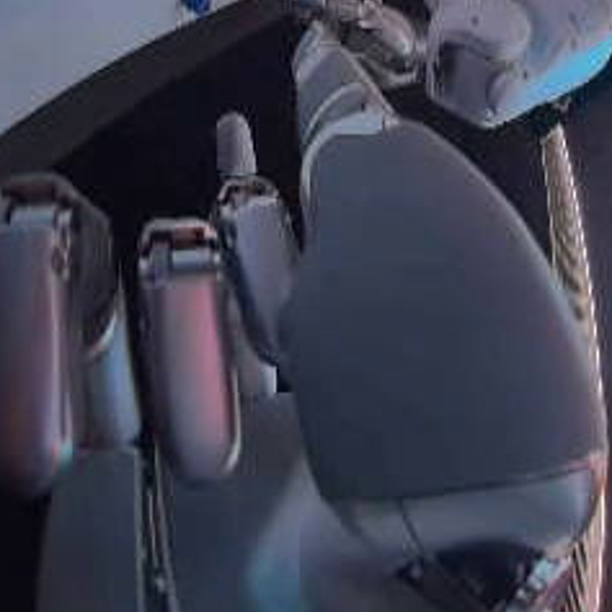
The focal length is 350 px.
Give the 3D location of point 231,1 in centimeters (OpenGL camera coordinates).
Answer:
(-8.6, 25.1, -30.2)

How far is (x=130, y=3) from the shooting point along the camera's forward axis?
18.4 centimetres

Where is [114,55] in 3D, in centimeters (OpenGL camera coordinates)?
(-15.2, 14.3, -21.5)

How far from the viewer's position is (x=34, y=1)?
4.59 inches

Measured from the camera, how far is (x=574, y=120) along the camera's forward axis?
190.6 centimetres

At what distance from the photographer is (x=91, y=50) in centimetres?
18.8

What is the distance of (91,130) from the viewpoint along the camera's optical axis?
0.279 metres

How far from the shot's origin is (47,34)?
0.468ft

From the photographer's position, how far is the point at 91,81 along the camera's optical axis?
0.221 metres

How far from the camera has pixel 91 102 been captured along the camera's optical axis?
0.245 metres

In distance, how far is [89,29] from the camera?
170mm
